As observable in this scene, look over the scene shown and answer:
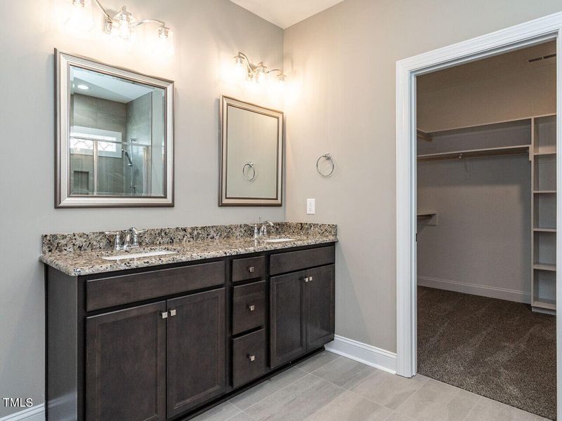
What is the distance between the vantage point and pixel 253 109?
278 cm

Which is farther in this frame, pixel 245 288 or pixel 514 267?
pixel 514 267

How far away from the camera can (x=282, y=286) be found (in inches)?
88.2

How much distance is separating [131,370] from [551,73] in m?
4.71

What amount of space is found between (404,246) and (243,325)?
1.17 meters

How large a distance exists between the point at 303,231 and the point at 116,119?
5.39 feet

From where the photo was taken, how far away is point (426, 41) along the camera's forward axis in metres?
2.22

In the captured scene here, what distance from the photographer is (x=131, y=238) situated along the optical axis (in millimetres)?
2051

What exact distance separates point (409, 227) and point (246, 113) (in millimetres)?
1507

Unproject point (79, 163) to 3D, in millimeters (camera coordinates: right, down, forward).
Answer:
(-1105, -260, 1882)

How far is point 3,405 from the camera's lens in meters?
1.65

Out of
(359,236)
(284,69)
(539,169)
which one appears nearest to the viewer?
(359,236)

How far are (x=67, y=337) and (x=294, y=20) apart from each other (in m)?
2.81

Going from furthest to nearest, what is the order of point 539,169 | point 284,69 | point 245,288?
1. point 539,169
2. point 284,69
3. point 245,288

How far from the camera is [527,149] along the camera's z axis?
372cm

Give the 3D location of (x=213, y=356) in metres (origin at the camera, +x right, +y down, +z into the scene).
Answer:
(-0.36, 0.79, 1.85)

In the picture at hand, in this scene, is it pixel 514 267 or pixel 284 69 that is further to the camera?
pixel 514 267

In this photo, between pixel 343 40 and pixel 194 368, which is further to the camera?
pixel 343 40

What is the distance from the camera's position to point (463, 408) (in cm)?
193

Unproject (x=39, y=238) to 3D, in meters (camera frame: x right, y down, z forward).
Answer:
(-1.24, 0.15, 1.76)

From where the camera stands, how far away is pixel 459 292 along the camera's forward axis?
4332 millimetres

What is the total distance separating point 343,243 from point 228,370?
126cm

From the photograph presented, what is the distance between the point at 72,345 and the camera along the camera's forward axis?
1.45 meters
